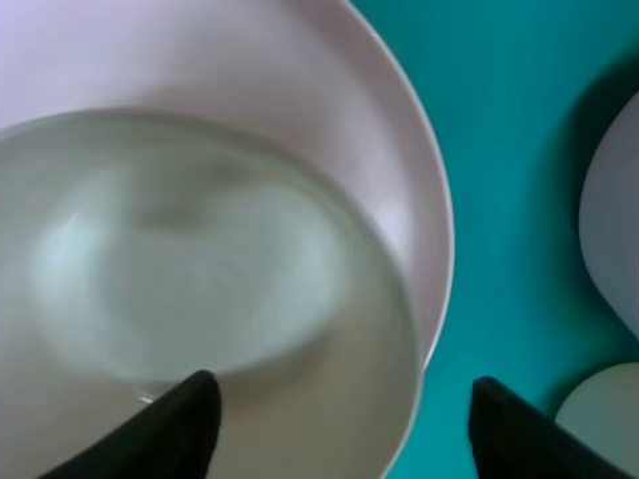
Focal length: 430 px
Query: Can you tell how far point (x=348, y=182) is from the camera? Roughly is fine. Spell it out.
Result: thirteen centimetres
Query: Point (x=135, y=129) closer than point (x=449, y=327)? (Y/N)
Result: Y
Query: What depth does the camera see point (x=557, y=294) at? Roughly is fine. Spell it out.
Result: fifteen centimetres
